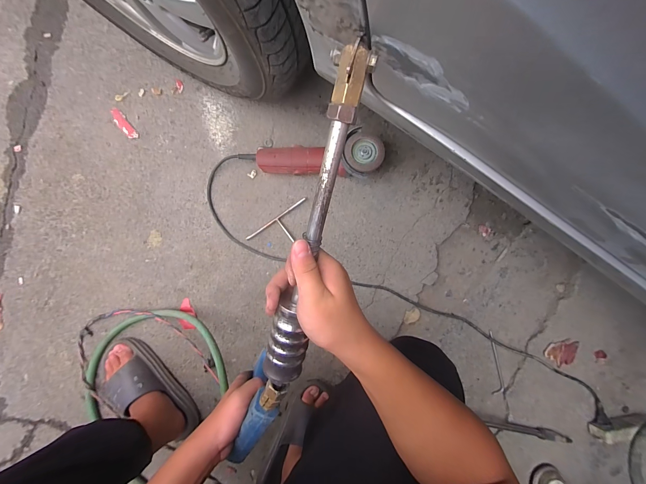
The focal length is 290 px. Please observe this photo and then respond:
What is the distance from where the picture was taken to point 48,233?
0.69m

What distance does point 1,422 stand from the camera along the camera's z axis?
2.211ft

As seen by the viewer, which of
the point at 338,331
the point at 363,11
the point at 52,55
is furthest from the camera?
the point at 52,55

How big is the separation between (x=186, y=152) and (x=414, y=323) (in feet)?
2.36

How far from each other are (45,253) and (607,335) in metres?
1.45

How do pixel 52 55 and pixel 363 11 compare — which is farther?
pixel 52 55

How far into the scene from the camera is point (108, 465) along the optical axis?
476mm

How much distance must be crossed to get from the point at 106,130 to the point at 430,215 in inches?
32.49

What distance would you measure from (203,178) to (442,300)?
68.2 centimetres

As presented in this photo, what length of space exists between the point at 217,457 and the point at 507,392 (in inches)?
28.74

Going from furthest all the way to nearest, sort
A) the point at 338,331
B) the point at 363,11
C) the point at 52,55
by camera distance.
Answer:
the point at 52,55 → the point at 338,331 → the point at 363,11

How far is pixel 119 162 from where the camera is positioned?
2.312 ft

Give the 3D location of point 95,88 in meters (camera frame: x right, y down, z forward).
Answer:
(-0.543, -0.366, 0.688)

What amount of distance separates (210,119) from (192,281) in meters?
0.41

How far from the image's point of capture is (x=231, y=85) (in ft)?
1.86

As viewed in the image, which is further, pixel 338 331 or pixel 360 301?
pixel 360 301

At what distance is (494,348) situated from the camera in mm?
751

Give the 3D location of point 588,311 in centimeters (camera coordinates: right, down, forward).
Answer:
(70.4, 18.3, 76.5)

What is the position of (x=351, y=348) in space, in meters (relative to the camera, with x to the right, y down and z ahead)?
(0.028, 0.103, 0.282)

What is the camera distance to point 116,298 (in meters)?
0.70

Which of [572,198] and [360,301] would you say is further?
[360,301]

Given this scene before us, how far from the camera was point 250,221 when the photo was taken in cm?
72.7

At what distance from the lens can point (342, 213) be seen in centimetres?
73.3
